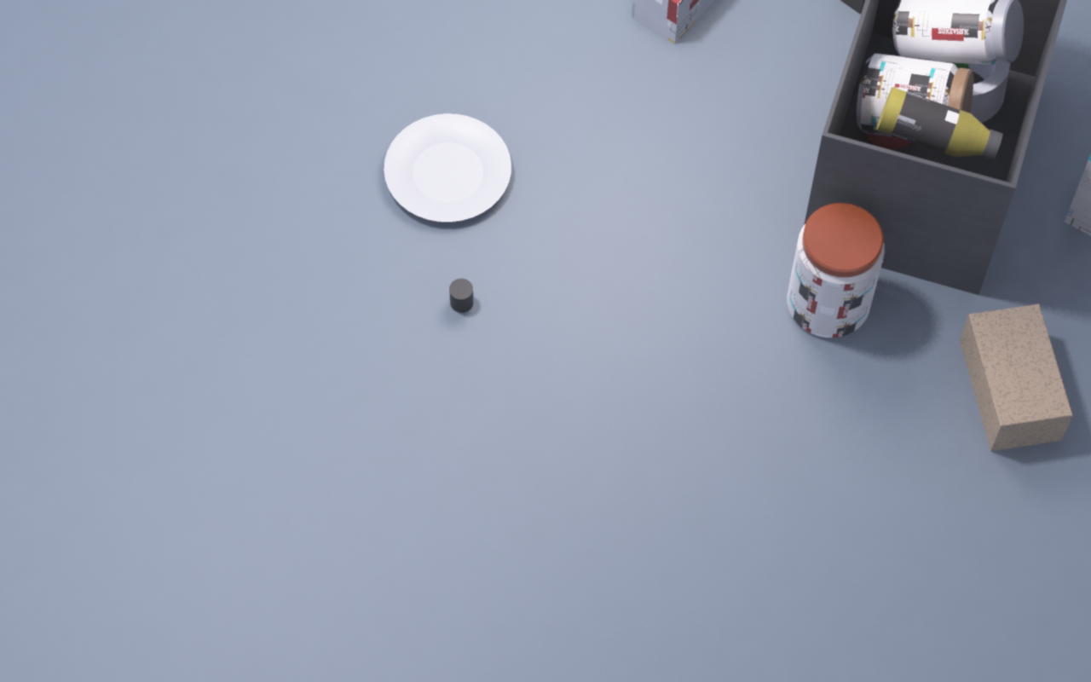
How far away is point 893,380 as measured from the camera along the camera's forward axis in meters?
2.543

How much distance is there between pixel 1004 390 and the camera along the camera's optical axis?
2.471 m

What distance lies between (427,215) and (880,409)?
0.533m

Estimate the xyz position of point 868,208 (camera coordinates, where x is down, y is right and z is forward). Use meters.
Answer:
(-0.139, 0.338, 2.514)

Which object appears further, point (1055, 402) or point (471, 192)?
point (471, 192)

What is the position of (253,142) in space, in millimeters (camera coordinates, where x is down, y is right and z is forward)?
(-221, -325, 2677)

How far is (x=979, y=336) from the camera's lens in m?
2.500

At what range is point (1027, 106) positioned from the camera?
267.8cm

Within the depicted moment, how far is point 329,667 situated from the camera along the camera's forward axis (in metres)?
2.388

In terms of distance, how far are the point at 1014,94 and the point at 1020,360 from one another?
1.231ft

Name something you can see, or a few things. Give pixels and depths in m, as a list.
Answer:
- plate [447,167]: 2.659 m

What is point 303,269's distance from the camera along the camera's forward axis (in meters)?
2.601

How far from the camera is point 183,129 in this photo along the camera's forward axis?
2684 mm

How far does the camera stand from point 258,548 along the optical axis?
2.447 meters

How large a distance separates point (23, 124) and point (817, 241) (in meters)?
0.904

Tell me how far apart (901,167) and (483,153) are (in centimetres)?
48.9
